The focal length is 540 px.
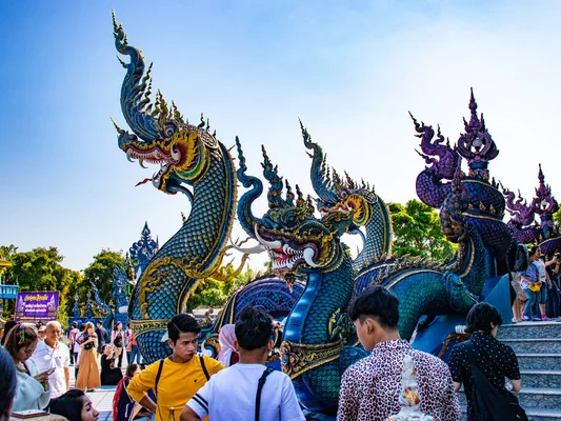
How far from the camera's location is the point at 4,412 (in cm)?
135

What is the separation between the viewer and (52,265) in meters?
47.3

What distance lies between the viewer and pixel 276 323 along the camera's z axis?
698 cm

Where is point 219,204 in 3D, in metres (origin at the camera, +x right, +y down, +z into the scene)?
(-0.89, -0.08, 7.97)

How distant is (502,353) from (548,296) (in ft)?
26.3

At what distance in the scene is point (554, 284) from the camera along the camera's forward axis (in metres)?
10.3

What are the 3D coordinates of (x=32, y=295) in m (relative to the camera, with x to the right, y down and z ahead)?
(-12.19, 4.16, 26.85)

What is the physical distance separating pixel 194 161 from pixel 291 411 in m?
6.13

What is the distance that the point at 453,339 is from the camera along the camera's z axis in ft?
22.4

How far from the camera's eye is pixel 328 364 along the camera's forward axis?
5316 mm

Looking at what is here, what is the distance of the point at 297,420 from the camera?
89.9 inches

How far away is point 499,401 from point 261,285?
5434 millimetres

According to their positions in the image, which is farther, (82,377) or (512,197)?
(512,197)

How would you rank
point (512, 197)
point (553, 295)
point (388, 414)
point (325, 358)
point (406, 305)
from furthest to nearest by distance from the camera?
point (512, 197) → point (553, 295) → point (406, 305) → point (325, 358) → point (388, 414)

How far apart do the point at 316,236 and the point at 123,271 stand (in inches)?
558

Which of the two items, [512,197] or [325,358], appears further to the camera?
[512,197]

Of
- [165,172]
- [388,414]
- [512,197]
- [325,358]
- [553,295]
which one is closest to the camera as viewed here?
[388,414]

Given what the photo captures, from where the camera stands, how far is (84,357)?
31.8ft

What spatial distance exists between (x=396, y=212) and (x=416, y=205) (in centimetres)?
116

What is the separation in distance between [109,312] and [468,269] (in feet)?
47.9

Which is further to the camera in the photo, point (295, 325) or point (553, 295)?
point (553, 295)

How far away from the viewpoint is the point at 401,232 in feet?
96.1

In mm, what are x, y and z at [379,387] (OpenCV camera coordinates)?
(371, 665, 2027)
